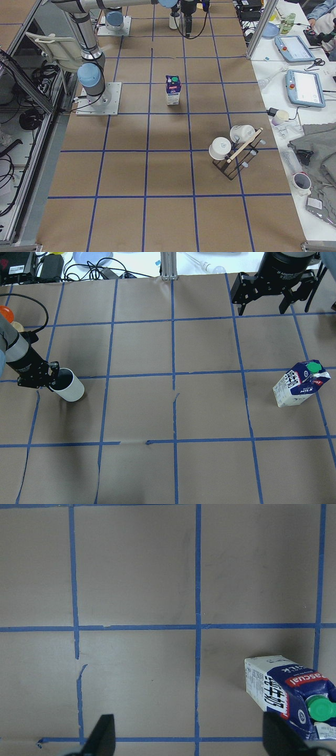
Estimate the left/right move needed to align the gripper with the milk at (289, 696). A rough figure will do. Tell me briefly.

Approximately 15cm to the right.

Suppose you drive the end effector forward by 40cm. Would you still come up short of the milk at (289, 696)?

no

